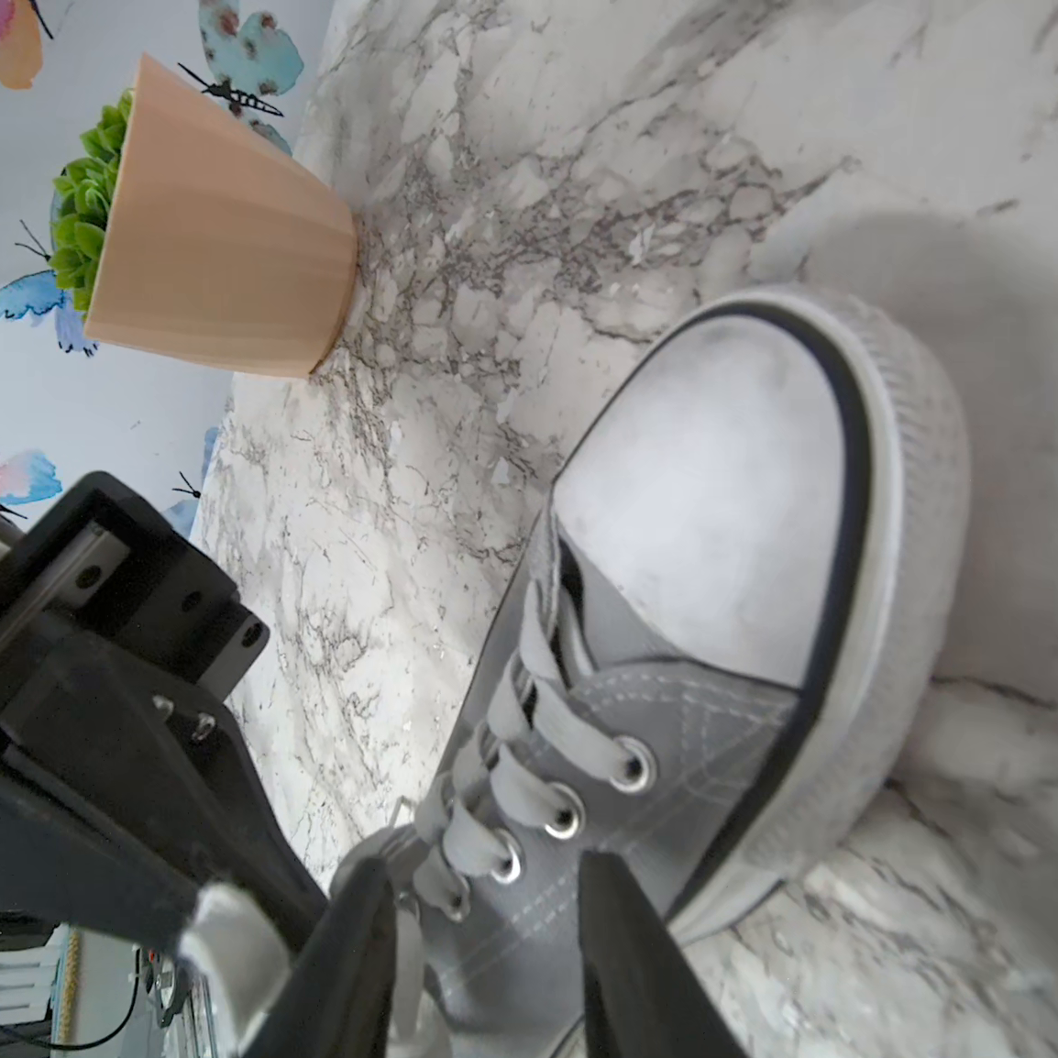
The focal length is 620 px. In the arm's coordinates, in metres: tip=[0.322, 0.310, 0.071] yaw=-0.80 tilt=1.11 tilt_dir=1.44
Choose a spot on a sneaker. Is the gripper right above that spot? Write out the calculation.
Sneaker: pixel (714, 644)
Going straight down, the gripper lands at: (580, 881)
Error right in the image ≈ 0.031 m
Error up in the image ≈ 0.036 m
Image right, in the arm's axes = (cos(yaw), sin(yaw)) = (cos(-0.80), sin(-0.80)) = (0.697, -0.717)
Image up, in the arm's axes = (-sin(yaw), cos(yaw)) = (0.717, 0.697)
Move = error right × image right + error up × image up = 0.031 × (0.697, -0.717) + 0.036 × (0.717, 0.697) = (0.047, 0.003) m
New position = tip + move = (0.322, 0.310) + (0.047, 0.003) = (0.369, 0.313) m
Distance to move = √(0.047² + 0.003²) = 0.047 m
Lined up (within 0.02 m)? 0.047 ≥ 0.02, so no
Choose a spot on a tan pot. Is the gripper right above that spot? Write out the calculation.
Tan pot: pixel (225, 281)
Going straight down, the gripper lands at: (580, 881)
Error right in the image ≈ -0.203 m
Error up in the image ≈ 0.239 m
Image right, in the arm's axes = (cos(yaw), sin(yaw)) = (cos(-0.80), sin(-0.80)) = (0.697, -0.717)
Image up, in the arm's axes = (-sin(yaw), cos(yaw)) = (0.717, 0.697)
Move = error right × image right + error up × image up = -0.203 × (0.697, -0.717) + 0.239 × (0.717, 0.697) = (0.030, 0.312) m
New position = tip + move = (0.322, 0.310) + (0.030, 0.312) = (0.352, 0.622) m
Distance to move = √(0.030² + 0.312²) = 0.313 m
Lined up (within 0.02 m)? 0.313 ≥ 0.02, so no
